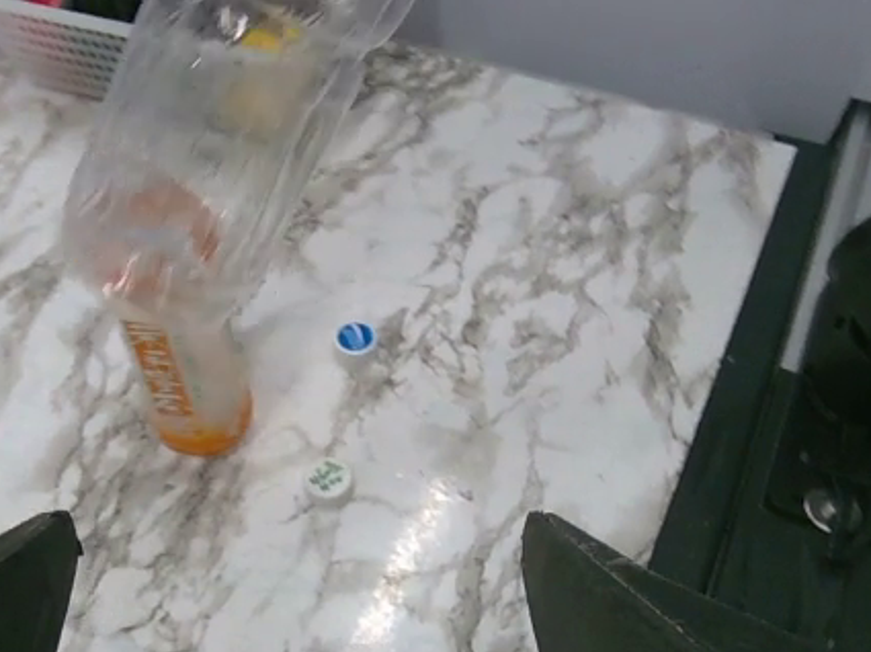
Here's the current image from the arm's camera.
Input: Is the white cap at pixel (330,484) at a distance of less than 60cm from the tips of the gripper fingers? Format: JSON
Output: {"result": true}
